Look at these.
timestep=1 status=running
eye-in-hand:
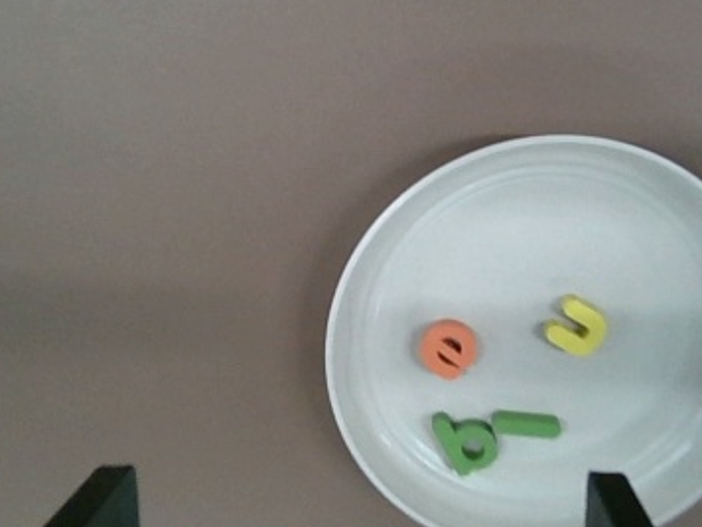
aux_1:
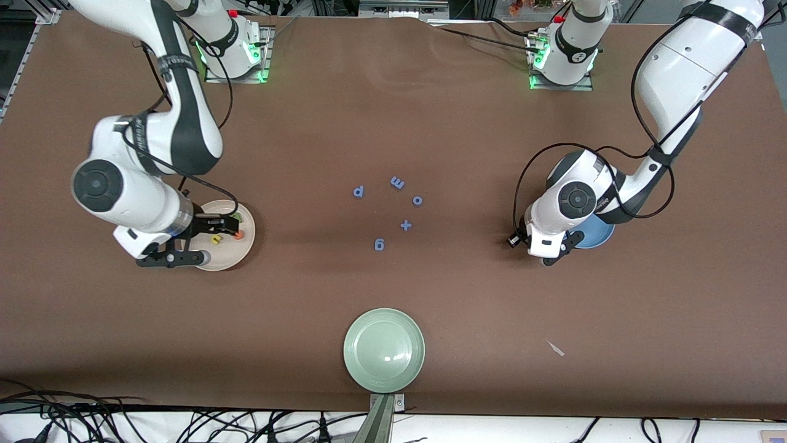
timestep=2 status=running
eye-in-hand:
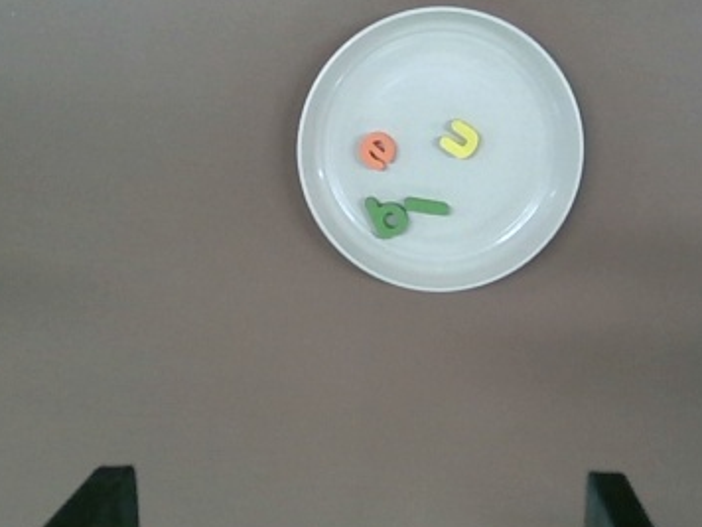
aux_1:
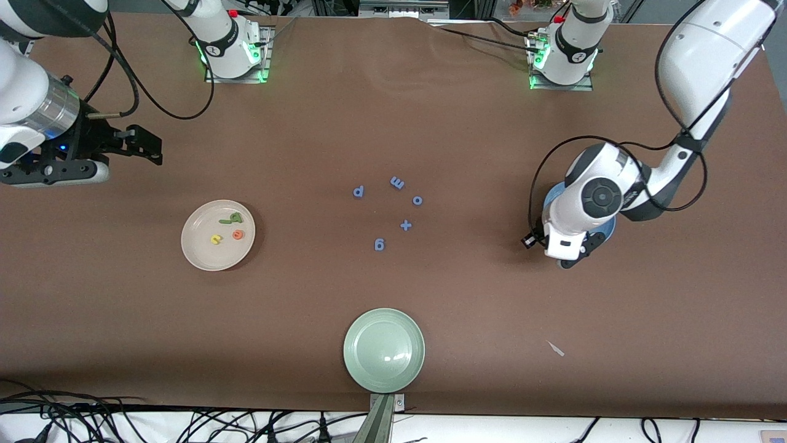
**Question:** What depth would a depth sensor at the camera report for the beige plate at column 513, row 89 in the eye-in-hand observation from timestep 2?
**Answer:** roughly 52.0 cm

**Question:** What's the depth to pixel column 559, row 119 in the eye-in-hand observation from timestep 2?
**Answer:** roughly 51.2 cm

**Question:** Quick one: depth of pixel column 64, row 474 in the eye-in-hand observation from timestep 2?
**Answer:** roughly 64.4 cm

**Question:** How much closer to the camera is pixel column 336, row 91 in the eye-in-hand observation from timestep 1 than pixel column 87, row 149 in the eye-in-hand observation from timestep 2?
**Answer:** 23.9 cm

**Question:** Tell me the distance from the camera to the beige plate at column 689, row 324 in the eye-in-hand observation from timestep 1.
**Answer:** roughly 33.7 cm

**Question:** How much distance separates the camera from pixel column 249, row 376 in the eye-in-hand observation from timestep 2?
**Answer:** roughly 60.6 cm

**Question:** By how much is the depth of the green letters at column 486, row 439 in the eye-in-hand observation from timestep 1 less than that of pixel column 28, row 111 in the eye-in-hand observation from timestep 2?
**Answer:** 20.4 cm

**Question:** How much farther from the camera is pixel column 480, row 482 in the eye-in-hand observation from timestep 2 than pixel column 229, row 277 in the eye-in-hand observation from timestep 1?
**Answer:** 25.0 cm

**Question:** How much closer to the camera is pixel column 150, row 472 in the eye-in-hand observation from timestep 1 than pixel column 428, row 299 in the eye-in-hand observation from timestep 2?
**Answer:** 18.1 cm

